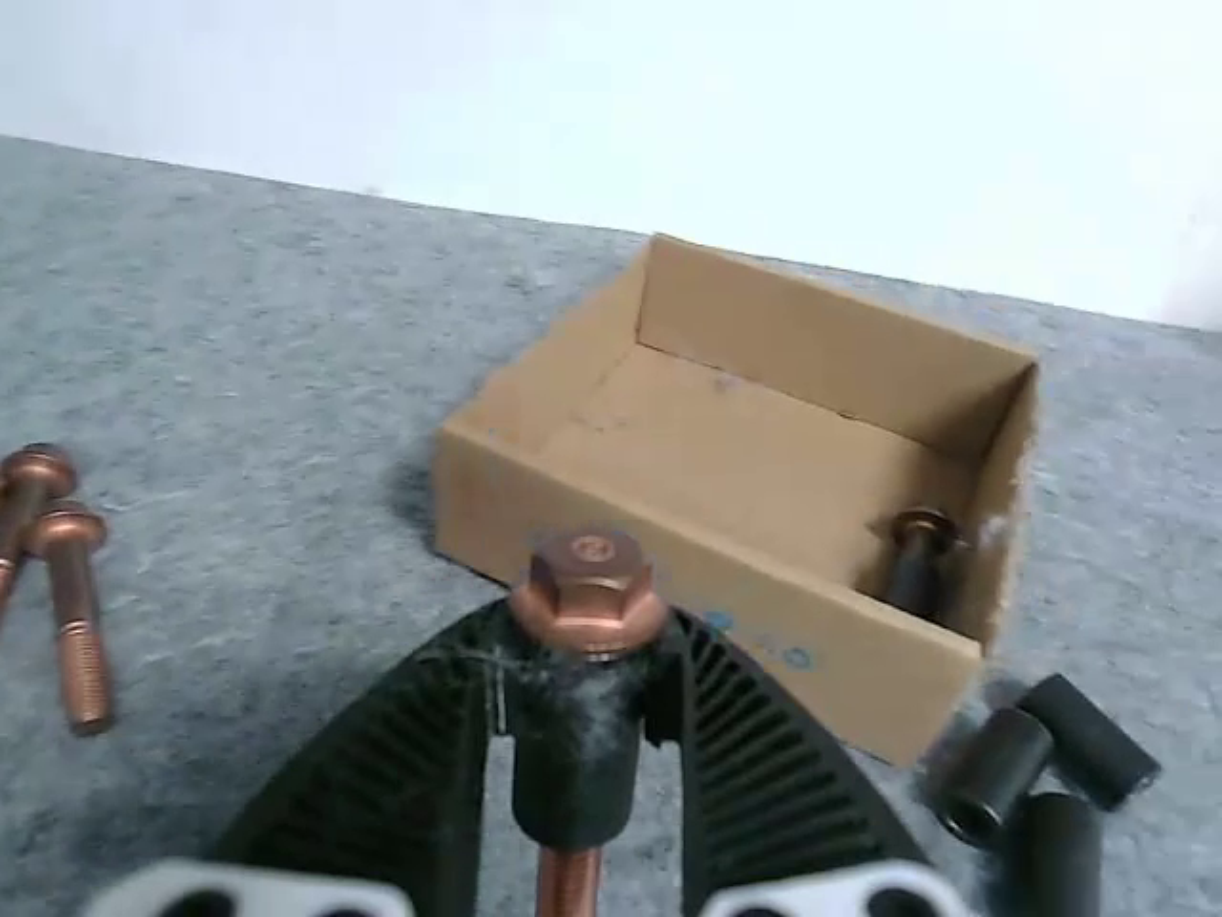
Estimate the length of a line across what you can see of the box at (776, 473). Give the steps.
Physical size: about 15.6 cm
Edges: (522, 355), (1008, 581)
Size in the image = sqrt((1008 - 522)^2 + (581 - 355)^2) = 536 px
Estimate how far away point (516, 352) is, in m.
0.365
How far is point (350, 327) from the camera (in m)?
0.367
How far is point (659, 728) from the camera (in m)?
0.113
